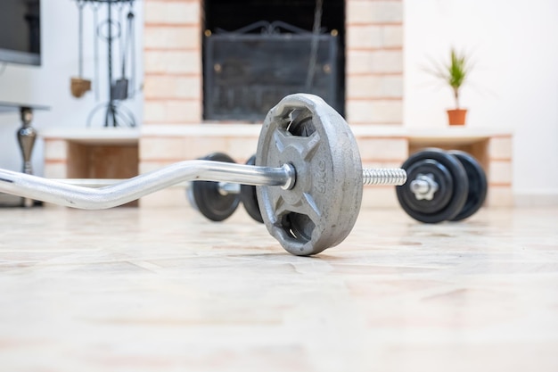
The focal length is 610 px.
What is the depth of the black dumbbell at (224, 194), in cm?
201.6
